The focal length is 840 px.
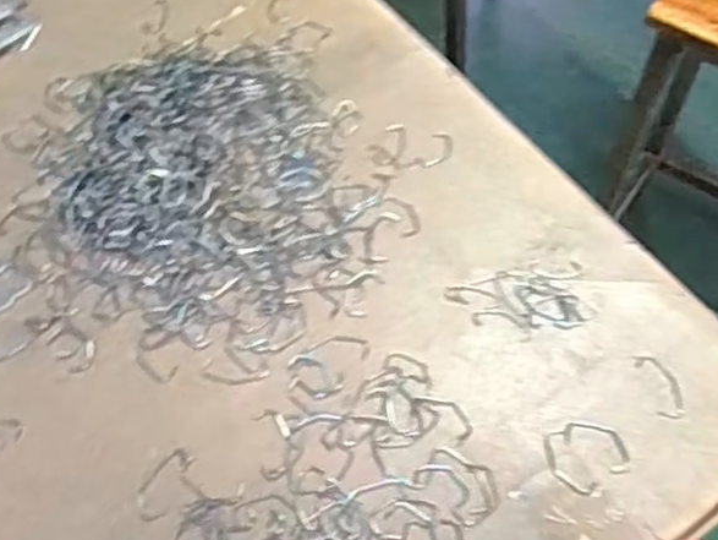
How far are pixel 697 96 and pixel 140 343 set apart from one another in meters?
1.483

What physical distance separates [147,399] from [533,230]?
27.5 centimetres

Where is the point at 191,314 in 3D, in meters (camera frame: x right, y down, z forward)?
(-0.106, 0.028, 0.544)

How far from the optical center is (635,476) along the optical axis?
476 mm

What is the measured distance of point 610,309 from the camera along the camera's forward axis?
0.534 m

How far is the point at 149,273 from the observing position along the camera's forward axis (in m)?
0.559

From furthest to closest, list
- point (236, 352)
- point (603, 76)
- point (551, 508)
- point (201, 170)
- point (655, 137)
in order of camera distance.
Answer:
point (603, 76) > point (655, 137) > point (201, 170) > point (236, 352) > point (551, 508)

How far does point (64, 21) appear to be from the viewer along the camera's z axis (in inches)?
27.73

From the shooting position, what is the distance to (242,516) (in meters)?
0.473

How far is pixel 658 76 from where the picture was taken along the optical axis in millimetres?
1042

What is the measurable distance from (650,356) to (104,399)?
0.334 m

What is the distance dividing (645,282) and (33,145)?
44.8cm

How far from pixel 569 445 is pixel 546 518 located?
0.153ft

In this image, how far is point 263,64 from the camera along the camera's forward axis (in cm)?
67.1

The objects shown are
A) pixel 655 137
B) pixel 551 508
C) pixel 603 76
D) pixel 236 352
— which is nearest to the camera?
pixel 551 508

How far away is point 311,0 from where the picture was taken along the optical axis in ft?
2.352

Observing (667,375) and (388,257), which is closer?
(667,375)

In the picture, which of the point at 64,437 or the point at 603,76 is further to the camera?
the point at 603,76

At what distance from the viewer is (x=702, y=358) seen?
20.03 inches

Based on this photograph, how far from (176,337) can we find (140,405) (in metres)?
0.049

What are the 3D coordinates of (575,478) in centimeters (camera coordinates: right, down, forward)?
(12.4, 11.9, 47.7)

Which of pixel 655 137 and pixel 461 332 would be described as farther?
pixel 655 137

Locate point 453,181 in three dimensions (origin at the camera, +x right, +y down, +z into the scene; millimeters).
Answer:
(68, -63, 598)
